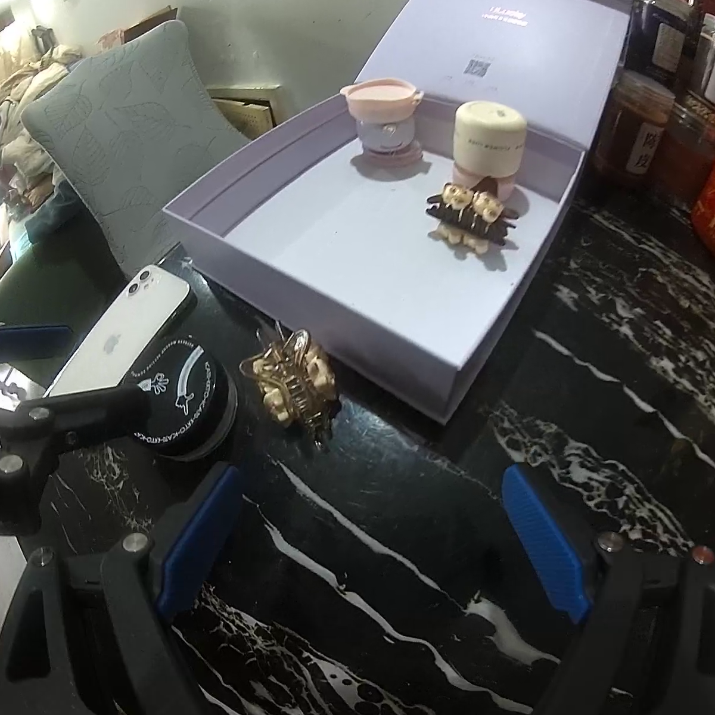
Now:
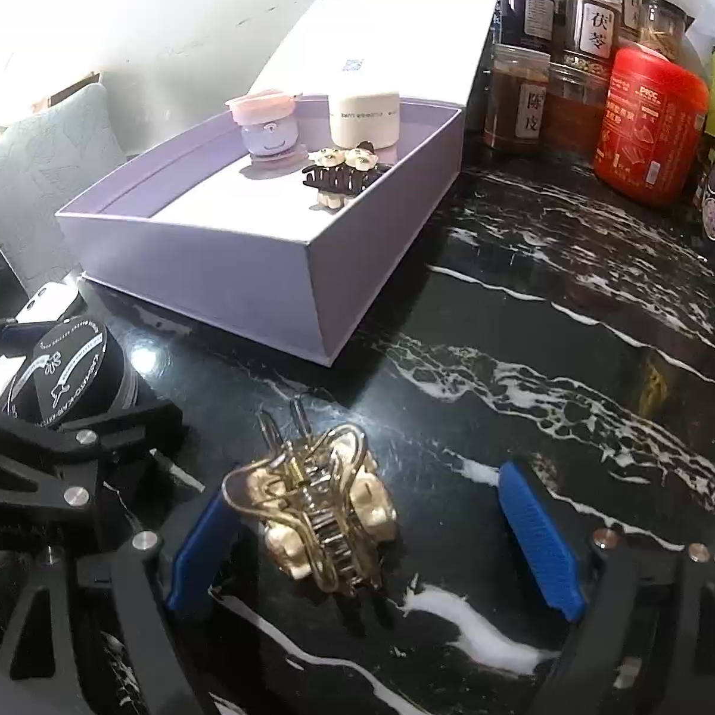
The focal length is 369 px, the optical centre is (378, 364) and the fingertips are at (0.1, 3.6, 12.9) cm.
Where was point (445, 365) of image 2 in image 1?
[530, 437]
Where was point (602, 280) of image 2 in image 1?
[670, 365]
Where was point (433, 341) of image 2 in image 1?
[525, 413]
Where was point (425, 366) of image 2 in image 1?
[516, 435]
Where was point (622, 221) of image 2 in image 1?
[704, 291]
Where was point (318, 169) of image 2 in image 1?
[444, 203]
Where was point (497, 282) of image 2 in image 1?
[585, 357]
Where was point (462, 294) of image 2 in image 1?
[556, 366]
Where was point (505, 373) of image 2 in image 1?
[572, 451]
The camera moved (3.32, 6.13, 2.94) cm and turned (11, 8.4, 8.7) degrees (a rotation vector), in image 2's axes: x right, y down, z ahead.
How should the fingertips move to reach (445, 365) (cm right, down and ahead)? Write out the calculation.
Same point in image 1: (530, 437)
Lens distortion: small
Corrected for the turn = (530, 437) rotated by (-11, -8.4, -8.7) degrees = (490, 488)
Parallax in y = 488 - 365 = 123 px
Pixels from centre = 488 - 364 = 124 px
Depth = (focal length · move down - pixels from centre · move ahead) / parallax = (369 · 6.13 - 124 · 2.94) / 123 = (2261.97 - 364.56) / 123 = 1897.41 / 123 = 15.4 cm
Right of the camera = (x - centre x) · depth / focal length = (445 - 378) · 15.4 / 369 = 2.8 cm
Down from the camera = (y - centre y) · depth / focal length = (365 - 364) · 15.4 / 369 = 0.0 cm
Offset = (right, down, depth) - fingertips = (2.8, 0.0, 15.4) - (0.1, 3.6, 12.9) = (2.7, -3.6, 2.5) cm
Between the fingers? no
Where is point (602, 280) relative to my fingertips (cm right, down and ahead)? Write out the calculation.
Same point in image 1: (670, 365)
Lens distortion: noticeable, but triangulation still works here
Corrected for the turn = (670, 365) rotated by (-11, -8.4, -8.7) degrees = (595, 396)
Parallax in y = 396 - 280 = 116 px
Pixels from centre = 396 - 364 = 32 px
Depth = (focal length · move down - pixels from centre · move ahead) / parallax = (369 · 6.13 - 32 · 2.94) / 116 = (2261.97 - 94.08) / 116 = 2167.89 / 116 = 18.7 cm
Right of the camera ≈ 13.4 cm
Down from the camera ≈ -5.0 cm
Offset = (right, down, depth) - fingertips = (13.4, -5.0, 18.7) - (0.1, 3.6, 12.9) = (13.3, -8.6, 5.8) cm
Between the fingers? no
